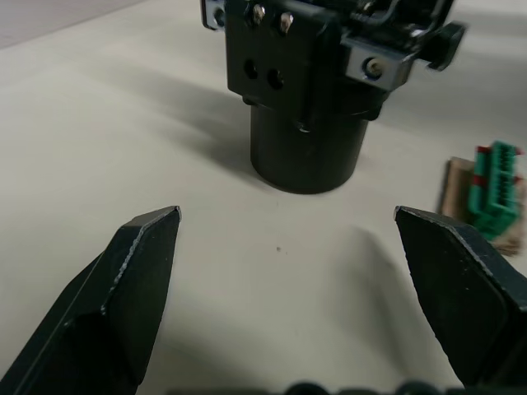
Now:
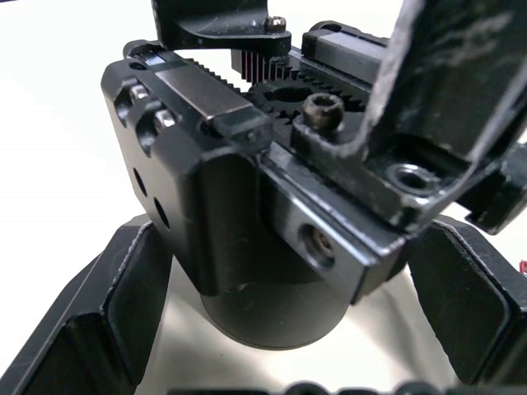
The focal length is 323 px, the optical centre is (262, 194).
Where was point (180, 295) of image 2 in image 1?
[251, 186]
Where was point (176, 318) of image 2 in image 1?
[251, 198]
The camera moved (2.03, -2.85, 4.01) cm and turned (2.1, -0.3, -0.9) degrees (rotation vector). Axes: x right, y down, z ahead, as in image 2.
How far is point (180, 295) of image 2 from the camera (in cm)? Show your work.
Match in image 1: (251, 186)
Lens distortion: small
With the camera's turn undone = (251, 186) rotated by (-2.1, 0.3, 0.9) degrees = (253, 198)
Shift in y = 198 - 295 = -97 px
Pixels from centre = 198 - 194 = 4 px
Depth = (focal length · move down - pixels from centre · move ahead) / shift = (323 · (-2.85) - 4 · 4.01) / (-97) = (-920.55 - 16.04) / (-97) = -936.59 / (-97) = 9.7 cm
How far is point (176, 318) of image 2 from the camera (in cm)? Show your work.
Match in image 1: (251, 198)
Lens distortion: small
With the camera's turn undone = (251, 198) rotated by (-2.1, 0.3, 0.9) degrees = (253, 210)
Shift in y = 210 - 318 = -108 px
Pixels from centre = 210 - 194 = 16 px
Depth = (focal length · move down - pixels from centre · move ahead) / shift = (323 · (-2.85) - 16 · 4.01) / (-108) = (-920.55 - 64.16) / (-108) = -984.71 / (-108) = 9.1 cm
